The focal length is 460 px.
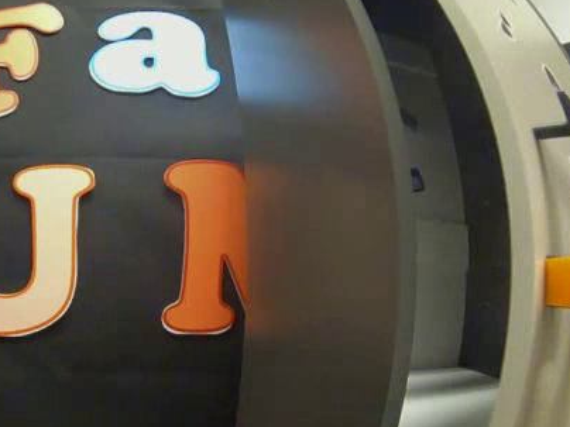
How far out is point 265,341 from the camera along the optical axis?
1.704 feet

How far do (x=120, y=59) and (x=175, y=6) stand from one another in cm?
21.8

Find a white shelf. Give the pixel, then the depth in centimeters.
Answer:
(439, 416), 40.8 centimeters

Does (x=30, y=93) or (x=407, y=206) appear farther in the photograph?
(x=30, y=93)

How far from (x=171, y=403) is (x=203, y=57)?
0.744m

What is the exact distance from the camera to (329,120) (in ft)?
1.296

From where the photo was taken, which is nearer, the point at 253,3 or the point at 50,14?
the point at 253,3

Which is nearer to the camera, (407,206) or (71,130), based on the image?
(407,206)

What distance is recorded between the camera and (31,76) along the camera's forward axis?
0.735 meters

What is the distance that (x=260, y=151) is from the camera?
0.569 metres

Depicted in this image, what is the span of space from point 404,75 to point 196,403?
76.3cm

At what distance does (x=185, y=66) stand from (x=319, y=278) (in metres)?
0.613

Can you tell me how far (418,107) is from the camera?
0.784m

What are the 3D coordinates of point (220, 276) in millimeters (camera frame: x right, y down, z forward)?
(-107, 119, 737)

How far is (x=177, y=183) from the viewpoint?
29.34 inches

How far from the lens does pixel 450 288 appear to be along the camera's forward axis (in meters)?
0.714

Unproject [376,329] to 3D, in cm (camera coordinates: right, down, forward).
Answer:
(7.0, 8.6, 31.5)

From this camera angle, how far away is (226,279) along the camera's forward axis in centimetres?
73.9
